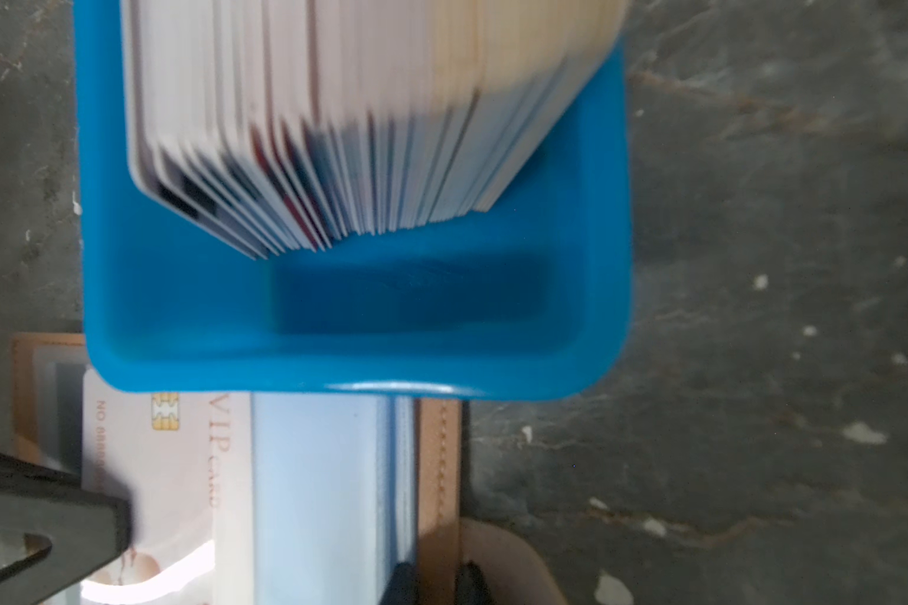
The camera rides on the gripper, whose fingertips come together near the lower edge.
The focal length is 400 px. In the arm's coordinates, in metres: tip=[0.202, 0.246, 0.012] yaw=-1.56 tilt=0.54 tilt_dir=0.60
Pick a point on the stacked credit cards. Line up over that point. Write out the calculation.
Stacked credit cards: pixel (326, 123)
Where the gripper would land: (444, 581)
Gap right in the picture ≈ -0.001 m
Gap up in the picture ≈ 0.079 m
Picture right, in the arm's axes = (cos(yaw), sin(yaw)) = (cos(-1.56), sin(-1.56)) = (0.011, -1.000)
Picture up, in the arm's axes = (-sin(yaw), cos(yaw)) = (1.000, 0.011)
Move = gap right × picture right + gap up × picture up = -0.001 × (0.011, -1.000) + 0.079 × (1.000, 0.011) = (0.079, 0.002) m
Target = tip + move = (0.202, 0.246) + (0.079, 0.002) = (0.281, 0.248) m
Distance to move = √(0.079² + 0.002²) = 0.079 m
Lined up before the move (within 0.02 m)? 0.079 ≥ 0.02, so no
